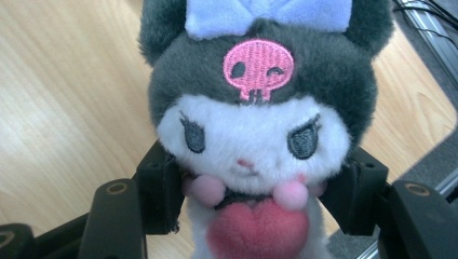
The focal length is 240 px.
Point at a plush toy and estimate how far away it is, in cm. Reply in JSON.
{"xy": [263, 87], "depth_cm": 6.6}
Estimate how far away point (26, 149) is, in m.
0.26
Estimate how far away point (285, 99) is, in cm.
6.7
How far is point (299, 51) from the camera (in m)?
0.06
